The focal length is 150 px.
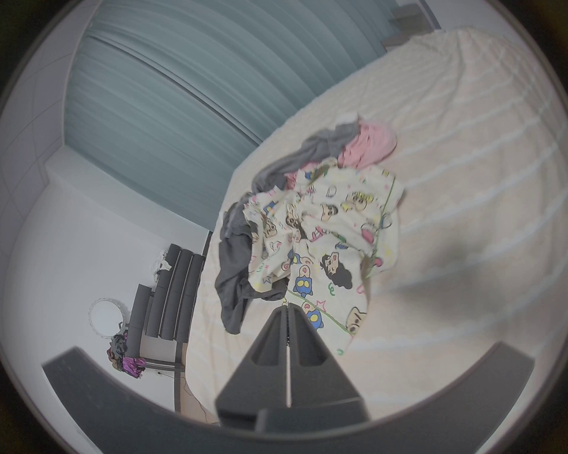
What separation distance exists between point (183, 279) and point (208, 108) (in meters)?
1.930

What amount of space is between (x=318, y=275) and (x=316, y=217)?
0.123 metres

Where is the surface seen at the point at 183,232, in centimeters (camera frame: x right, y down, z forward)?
(-143.7, 8.1, 196.1)

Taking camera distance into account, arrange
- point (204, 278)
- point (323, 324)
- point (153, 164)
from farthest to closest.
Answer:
point (153, 164) → point (204, 278) → point (323, 324)

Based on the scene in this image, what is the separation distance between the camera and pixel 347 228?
26.2 cm

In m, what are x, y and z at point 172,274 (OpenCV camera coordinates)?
(-1.415, 0.599, 1.642)

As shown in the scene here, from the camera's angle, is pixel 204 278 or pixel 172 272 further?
pixel 172 272

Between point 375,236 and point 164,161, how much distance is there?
6.384 ft

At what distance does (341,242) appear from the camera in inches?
9.23

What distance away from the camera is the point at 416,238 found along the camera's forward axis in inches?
6.77

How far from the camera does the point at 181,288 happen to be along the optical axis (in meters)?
1.630

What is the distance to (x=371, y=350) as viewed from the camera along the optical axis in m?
0.150

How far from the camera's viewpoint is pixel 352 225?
25.9 centimetres

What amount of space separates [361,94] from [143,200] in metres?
2.523

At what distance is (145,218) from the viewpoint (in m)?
1.588

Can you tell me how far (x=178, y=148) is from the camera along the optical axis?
1.226m

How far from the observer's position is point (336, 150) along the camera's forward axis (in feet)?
1.020

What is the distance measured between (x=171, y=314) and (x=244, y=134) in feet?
6.813

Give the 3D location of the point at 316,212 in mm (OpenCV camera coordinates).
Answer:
(69, -32, 321)

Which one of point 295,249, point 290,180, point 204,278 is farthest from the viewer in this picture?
point 204,278

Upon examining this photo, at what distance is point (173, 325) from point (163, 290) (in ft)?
1.381

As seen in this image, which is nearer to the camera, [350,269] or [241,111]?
[350,269]

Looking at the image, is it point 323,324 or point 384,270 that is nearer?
point 384,270
